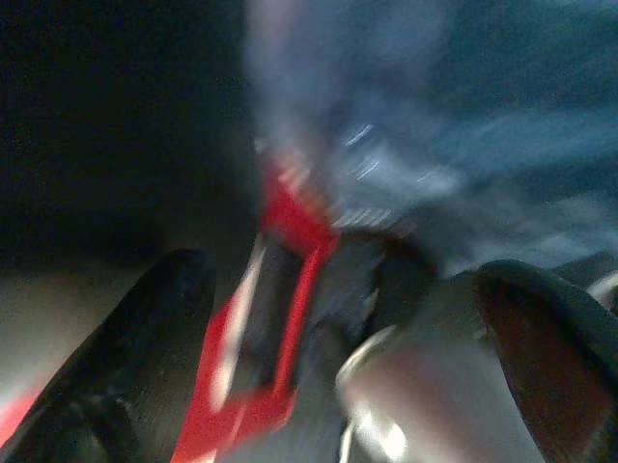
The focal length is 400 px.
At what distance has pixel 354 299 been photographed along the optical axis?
2.188 feet

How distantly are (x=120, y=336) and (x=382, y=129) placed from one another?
1.016ft

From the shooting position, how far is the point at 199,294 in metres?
0.09

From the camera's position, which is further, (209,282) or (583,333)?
(209,282)

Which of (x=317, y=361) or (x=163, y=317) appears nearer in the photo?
(x=163, y=317)

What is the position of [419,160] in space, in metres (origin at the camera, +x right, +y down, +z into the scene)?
(0.096, -0.064, 0.357)

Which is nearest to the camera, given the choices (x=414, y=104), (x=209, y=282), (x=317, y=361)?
(x=209, y=282)

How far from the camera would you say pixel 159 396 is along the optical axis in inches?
2.54

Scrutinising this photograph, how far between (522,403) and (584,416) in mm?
19

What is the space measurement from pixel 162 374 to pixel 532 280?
7.2 cm

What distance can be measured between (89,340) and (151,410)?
15 mm

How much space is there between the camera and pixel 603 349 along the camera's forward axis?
0.06 metres

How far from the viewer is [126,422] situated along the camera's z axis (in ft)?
0.19

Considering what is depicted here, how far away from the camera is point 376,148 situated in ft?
1.21

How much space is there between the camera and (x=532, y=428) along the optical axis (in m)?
0.08

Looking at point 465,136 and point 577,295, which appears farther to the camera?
point 465,136

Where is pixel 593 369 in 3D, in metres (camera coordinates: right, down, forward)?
(0.045, 0.022, 0.063)

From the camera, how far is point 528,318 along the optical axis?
76 millimetres

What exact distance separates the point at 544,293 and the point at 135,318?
2.90 inches

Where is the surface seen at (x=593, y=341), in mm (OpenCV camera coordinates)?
(45, 18, 63)

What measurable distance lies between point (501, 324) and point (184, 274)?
0.227 ft

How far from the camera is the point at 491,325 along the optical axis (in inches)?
3.57

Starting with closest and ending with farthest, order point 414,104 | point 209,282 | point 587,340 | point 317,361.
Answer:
point 587,340 → point 209,282 → point 414,104 → point 317,361
